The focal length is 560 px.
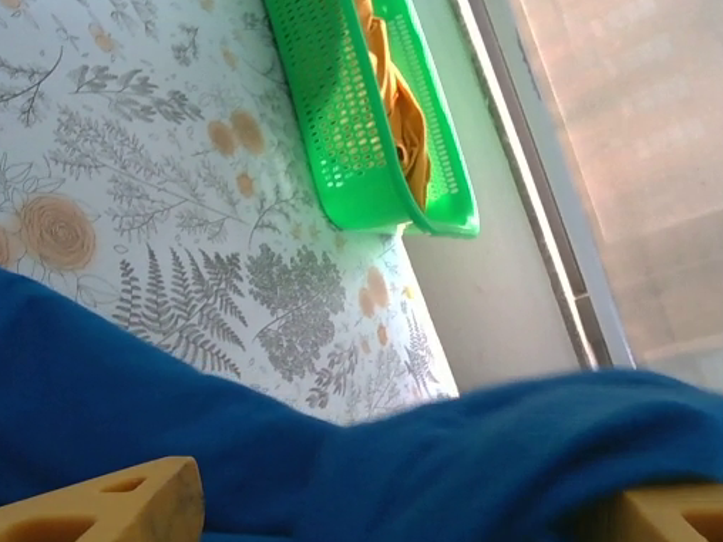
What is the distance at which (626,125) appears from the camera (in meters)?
0.696

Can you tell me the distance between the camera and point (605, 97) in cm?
69.7

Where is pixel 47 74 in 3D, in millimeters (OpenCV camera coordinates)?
(-168, -105, 301)

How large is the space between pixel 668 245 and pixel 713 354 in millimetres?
158

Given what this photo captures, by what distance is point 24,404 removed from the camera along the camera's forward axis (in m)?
0.202

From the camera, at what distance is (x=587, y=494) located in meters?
0.076

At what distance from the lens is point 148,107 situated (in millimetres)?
365

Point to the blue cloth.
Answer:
(353, 458)

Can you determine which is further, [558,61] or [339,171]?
[558,61]

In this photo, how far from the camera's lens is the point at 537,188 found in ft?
2.487

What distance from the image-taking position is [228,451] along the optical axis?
182 mm

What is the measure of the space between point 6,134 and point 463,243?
25.18 inches

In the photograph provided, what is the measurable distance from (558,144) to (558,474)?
717mm

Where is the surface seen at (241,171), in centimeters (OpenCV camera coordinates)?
(-9.3, -7.7, 43.7)

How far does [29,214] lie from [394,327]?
0.403 m

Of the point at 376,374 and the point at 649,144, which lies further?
the point at 649,144

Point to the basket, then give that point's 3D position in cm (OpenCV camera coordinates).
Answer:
(316, 60), at (-4.1, -19.3, 51.5)

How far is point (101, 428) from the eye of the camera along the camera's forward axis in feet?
0.645

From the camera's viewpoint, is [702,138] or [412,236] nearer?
[702,138]
